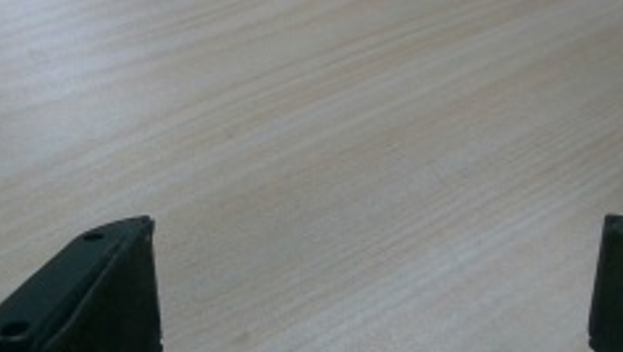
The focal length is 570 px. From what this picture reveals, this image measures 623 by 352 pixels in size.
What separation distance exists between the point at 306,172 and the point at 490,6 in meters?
0.114

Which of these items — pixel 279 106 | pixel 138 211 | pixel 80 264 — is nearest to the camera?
pixel 80 264

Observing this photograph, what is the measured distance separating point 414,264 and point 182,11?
134 millimetres

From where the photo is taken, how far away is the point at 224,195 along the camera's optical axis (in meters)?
0.160

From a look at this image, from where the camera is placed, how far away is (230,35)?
0.209 m

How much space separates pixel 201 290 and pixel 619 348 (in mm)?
93

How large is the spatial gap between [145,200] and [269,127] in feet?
0.144

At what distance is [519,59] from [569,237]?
0.259 feet

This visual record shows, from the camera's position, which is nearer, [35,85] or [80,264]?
[80,264]

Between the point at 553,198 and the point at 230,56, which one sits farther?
the point at 230,56

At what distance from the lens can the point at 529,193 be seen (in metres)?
0.162

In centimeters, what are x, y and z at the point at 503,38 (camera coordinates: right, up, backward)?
(7.1, 5.1, -21.1)

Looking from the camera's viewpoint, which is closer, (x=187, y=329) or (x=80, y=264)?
(x=80, y=264)

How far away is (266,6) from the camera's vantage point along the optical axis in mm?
222

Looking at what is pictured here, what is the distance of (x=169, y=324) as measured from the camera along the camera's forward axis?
0.134m

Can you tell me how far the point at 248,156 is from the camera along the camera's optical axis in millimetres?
170

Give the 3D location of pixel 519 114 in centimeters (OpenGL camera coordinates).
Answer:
(6.7, 2.0, -18.4)

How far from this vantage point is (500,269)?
14.4 cm

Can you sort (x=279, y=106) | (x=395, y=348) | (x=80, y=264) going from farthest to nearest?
(x=279, y=106)
(x=395, y=348)
(x=80, y=264)

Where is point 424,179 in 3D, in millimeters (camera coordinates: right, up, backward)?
(33, -1, -165)

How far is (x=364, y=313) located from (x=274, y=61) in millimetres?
100

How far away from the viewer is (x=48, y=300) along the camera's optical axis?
7.0cm

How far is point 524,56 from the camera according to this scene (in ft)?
0.670
